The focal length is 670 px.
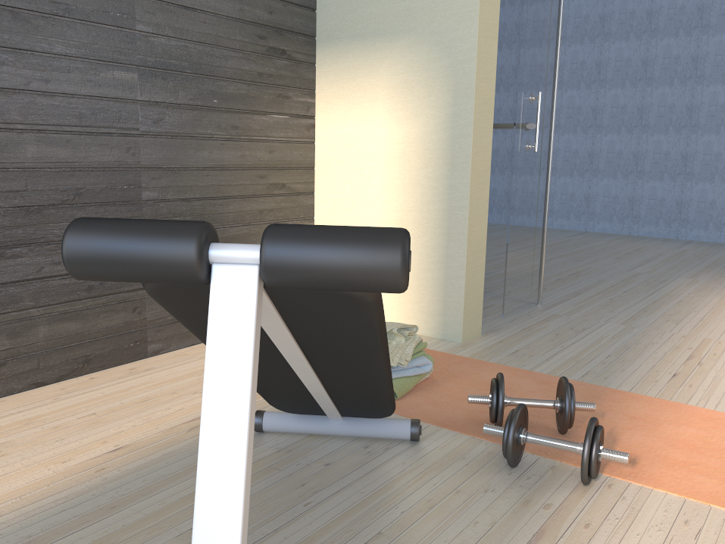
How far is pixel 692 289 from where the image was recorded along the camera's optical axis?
445cm

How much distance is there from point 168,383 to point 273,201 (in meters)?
1.11

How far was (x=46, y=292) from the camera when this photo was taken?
2.35 m

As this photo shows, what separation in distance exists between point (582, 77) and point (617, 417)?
636 cm

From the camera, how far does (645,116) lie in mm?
7366

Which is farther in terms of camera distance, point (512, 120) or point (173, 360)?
point (512, 120)

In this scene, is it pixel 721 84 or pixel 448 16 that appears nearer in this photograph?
pixel 448 16

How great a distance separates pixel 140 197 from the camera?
8.57 feet

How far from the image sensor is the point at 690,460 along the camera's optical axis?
74.8 inches

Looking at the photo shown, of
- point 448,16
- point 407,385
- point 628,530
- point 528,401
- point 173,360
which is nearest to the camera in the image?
point 628,530

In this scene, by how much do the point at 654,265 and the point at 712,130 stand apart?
247 centimetres

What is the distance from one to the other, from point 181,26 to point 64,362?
1.37m

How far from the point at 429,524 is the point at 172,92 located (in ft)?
6.37

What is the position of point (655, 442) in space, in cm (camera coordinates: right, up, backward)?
(88, -51, -201)

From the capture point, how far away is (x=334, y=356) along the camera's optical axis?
127cm

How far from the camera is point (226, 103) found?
291 centimetres

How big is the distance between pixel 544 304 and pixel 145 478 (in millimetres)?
2733

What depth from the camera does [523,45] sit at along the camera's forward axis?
3265 millimetres

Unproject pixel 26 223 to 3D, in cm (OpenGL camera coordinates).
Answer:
(-113, 16, -226)

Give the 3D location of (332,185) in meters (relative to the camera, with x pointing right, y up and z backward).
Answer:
(-0.15, 0.43, -3.37)

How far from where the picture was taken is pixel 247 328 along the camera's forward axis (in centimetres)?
84

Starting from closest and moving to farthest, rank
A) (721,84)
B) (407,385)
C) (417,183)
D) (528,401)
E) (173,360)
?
1. (528,401)
2. (407,385)
3. (173,360)
4. (417,183)
5. (721,84)

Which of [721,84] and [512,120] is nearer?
[512,120]
